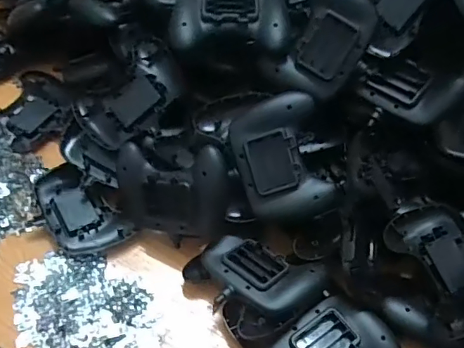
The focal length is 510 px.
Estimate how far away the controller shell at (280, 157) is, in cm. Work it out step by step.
Edge pixels: (265, 99), (297, 220)
True size ≈ 12.7 cm
Apparent size = √((297 - 265)² + (220 - 99)²) = 125 px
Distance = focal length · true size / apparent size = 510 · 12.7 / 125 = 51.8 cm
